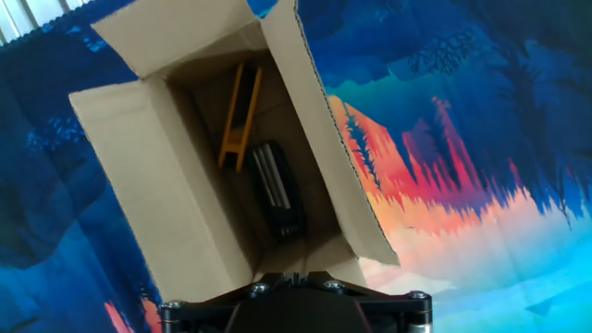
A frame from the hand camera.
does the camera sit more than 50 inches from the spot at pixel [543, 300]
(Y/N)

N

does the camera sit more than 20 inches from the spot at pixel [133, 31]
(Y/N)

N

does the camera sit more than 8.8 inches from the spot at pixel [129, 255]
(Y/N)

Y

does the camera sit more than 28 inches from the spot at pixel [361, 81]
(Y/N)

N

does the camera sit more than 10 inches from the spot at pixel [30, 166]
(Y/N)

Y

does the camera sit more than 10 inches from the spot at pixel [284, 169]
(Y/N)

Y

